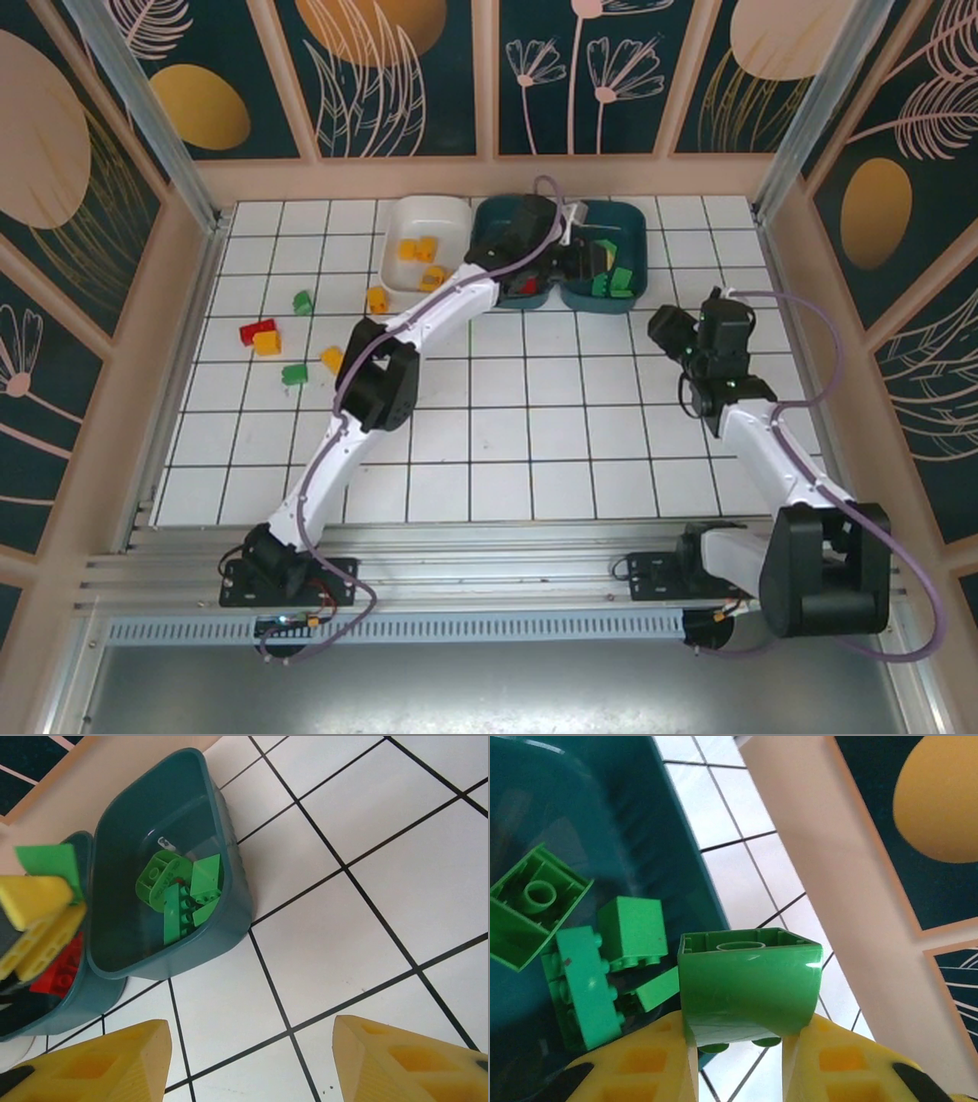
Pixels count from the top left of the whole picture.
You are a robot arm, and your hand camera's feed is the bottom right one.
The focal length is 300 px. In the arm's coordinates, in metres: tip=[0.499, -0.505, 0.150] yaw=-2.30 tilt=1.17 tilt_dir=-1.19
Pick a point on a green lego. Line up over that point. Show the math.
Green lego: pixel (749, 991)
Going straight down, the gripper lands at: (737, 1030)
Offset right in the picture ≈ -0.020 m (as if seen from straight overhead; perspective puts the point's pixel right of the landing spot)
Offset up in the picture ≈ 0.004 m
Picture right, in the arm's axes = (cos(yaw), sin(yaw)) = (cos(-2.30), sin(-2.30)) = (-0.666, -0.746)
Picture up, in the arm's axes = (-sin(yaw), cos(yaw)) = (0.746, -0.666)
Move = offset right * picture right + offset up * picture up = -0.020 * (-0.666, -0.746) + 0.004 * (0.746, -0.666) = (0.016, 0.012) m
New position = tip + move = (0.499, -0.505) + (0.016, 0.012) = (0.515, -0.493) m
Distance to move = sqrt(0.016^2 + 0.012^2) = 0.02000 m
Already lined up (within 0.02 m)? 0.02000 >= 0.02, so no
